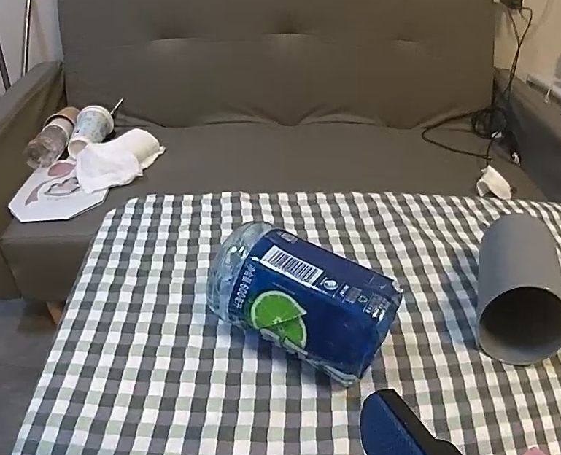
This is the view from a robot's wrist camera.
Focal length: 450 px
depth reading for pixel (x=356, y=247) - 385 millimetres
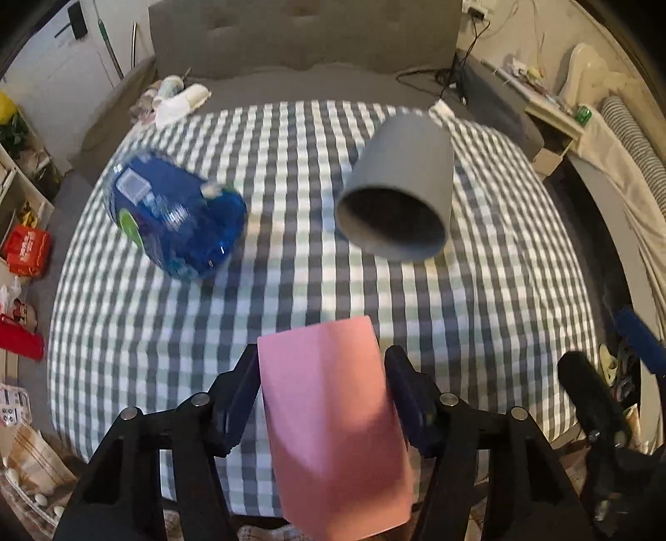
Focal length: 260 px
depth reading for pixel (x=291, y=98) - 592 millimetres
